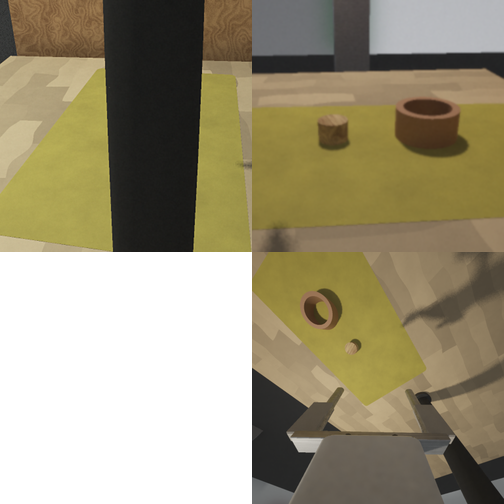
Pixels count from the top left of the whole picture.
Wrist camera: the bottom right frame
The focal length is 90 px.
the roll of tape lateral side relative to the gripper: Left
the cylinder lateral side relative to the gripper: Left
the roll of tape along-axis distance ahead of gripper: 10.3 inches
